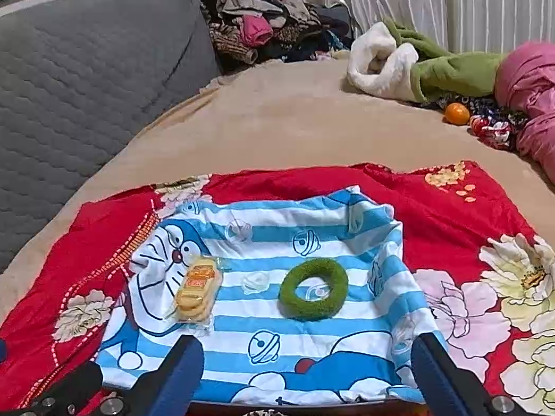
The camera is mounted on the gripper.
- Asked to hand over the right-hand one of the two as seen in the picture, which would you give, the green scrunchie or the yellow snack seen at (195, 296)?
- The green scrunchie
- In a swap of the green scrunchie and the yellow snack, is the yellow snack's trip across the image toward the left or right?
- Right
